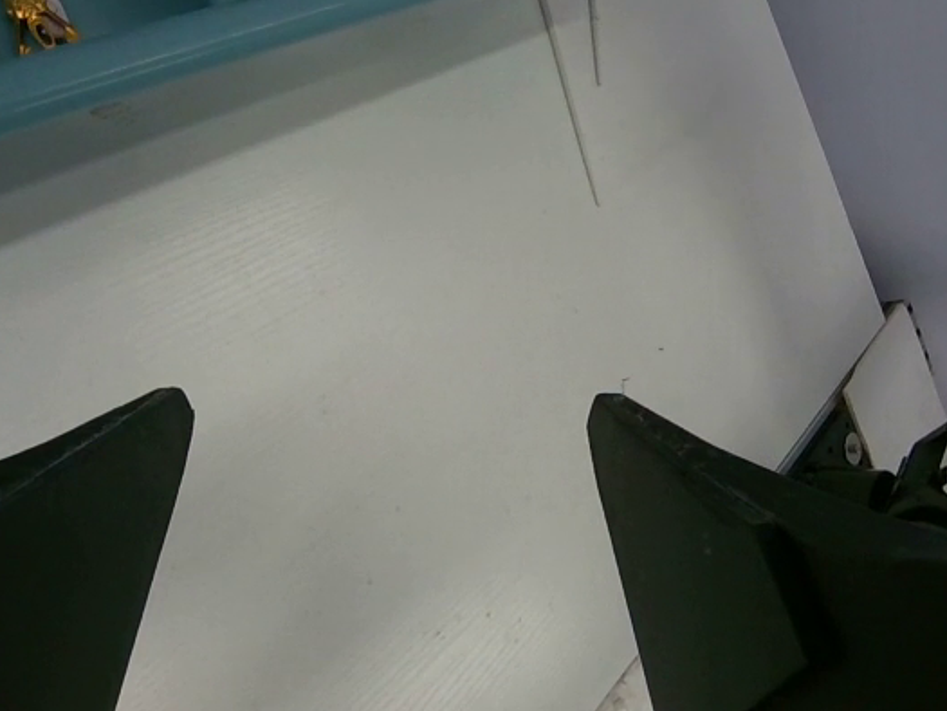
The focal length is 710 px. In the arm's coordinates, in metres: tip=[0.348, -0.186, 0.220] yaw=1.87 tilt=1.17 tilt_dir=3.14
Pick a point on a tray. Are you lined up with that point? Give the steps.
Tray: at (208, 35)
Spot straight below the gripper: (146, 433)
Offset right in the image ≈ -0.013 m, ignoring height (the point only appears right of the landing spot because of the viewpoint)
Offset up in the image ≈ 0.139 m
Image right, in the arm's axes = (cos(yaw), sin(yaw)) = (cos(1.87), sin(1.87)) = (-0.295, 0.956)
Image up, in the arm's axes = (-sin(yaw), cos(yaw)) = (-0.956, -0.295)
Move = offset right × image right + offset up × image up = -0.013 × (-0.295, 0.956) + 0.139 × (-0.956, -0.295) = (-0.129, -0.053) m
New position = tip + move = (0.348, -0.186) + (-0.129, -0.053) = (0.219, -0.239) m
Distance to move = √((-0.129)² + (-0.053)²) = 0.139 m
Lined up (within 0.02 m)? 0.139 ≥ 0.02, so no
